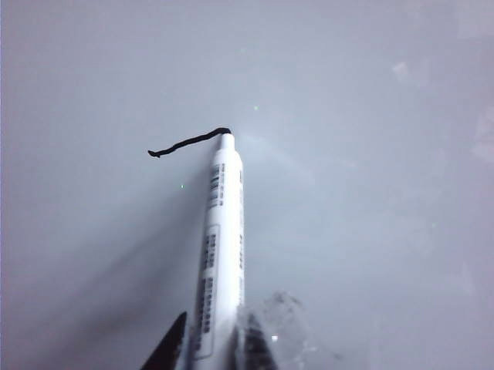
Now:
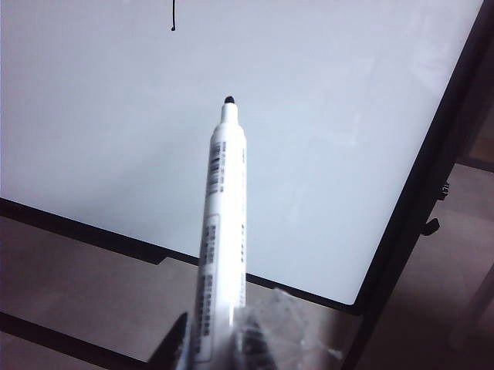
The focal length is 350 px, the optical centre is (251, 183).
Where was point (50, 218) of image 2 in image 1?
out of view
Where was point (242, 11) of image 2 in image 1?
[373, 241]
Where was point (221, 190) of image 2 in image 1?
moved
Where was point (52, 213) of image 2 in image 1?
out of view
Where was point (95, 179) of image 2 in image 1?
out of view
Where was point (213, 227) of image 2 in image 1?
moved
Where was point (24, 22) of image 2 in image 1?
out of view
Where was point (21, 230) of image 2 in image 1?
out of view
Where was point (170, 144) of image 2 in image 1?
out of view
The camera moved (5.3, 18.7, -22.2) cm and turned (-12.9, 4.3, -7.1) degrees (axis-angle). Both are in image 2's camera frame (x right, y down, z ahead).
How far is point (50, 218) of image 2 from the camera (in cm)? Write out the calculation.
In image 1: out of view, so can't triangulate
Depth ≈ 60.1 cm
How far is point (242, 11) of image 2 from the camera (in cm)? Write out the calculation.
In image 1: (373, 241)
Lens distortion: small
Without the rotation = (373, 241) rotated by (12.9, -4.3, 7.1) degrees = (340, 174)
Parallax in y = 174 - 11 = 163 px
Pixels from centre = 174 - 183 = -9 px
Depth = (focal length * move down - pixels from centre * move ahead) / parallax = (350 * 18.7 - (-9) * (-22.2)) / 163 = (6545 - 199.8) / 163 = 6345.2 / 163 = 38.9 cm
